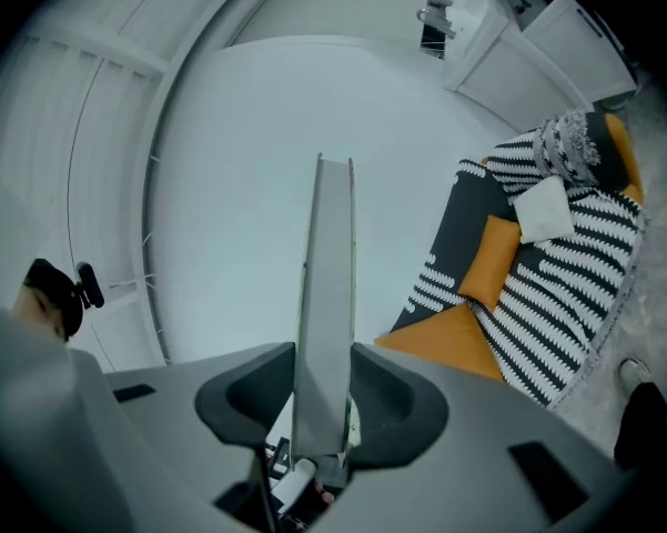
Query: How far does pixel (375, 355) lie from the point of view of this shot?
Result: 84 mm
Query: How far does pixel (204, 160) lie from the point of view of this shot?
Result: 407 mm
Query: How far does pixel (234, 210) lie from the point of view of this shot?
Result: 481 mm
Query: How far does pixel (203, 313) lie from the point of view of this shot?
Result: 700 mm
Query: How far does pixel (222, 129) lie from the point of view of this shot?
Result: 367 mm
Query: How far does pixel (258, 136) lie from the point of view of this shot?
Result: 383 mm
